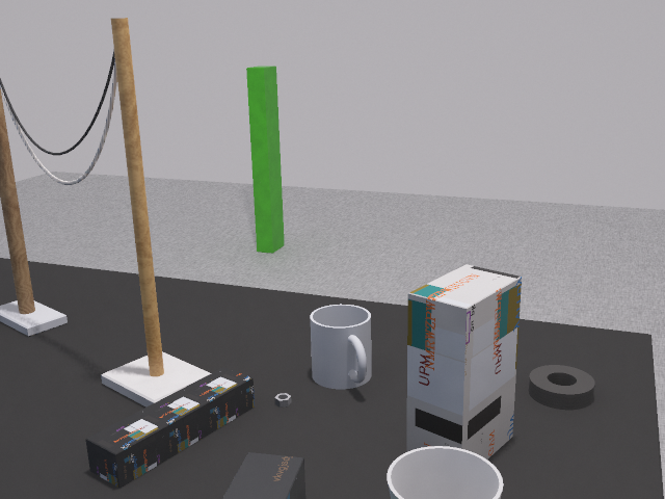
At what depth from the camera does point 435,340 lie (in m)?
0.652

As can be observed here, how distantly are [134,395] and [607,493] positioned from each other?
19.97 inches

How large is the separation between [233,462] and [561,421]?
34.7cm

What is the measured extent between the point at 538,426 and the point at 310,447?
0.791 feet

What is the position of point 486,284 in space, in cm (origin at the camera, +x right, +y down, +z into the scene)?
(14.3, 3.2, 67.6)

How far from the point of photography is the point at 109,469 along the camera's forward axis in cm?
68.2

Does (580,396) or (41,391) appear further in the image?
(41,391)

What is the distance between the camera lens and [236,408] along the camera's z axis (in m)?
0.793

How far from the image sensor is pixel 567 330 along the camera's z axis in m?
0.998

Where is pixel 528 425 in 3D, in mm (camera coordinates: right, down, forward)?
(206, 186, 768)

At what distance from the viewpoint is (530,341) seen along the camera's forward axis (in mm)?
965

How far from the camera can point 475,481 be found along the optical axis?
23.04 inches

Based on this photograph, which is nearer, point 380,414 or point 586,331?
point 380,414

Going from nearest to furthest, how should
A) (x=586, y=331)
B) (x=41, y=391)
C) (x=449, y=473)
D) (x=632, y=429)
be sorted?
(x=449, y=473) → (x=632, y=429) → (x=41, y=391) → (x=586, y=331)

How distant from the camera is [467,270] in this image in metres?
0.713

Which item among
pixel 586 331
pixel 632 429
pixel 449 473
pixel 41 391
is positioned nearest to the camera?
pixel 449 473

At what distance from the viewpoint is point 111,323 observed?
105.6 centimetres

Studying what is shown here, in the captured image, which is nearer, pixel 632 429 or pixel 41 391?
pixel 632 429

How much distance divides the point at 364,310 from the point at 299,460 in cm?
28.8

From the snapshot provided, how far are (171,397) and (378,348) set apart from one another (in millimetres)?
298

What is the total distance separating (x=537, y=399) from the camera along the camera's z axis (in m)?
0.813

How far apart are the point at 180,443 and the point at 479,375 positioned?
30.6cm

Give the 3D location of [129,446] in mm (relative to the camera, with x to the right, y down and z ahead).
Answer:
(-190, 184, 681)
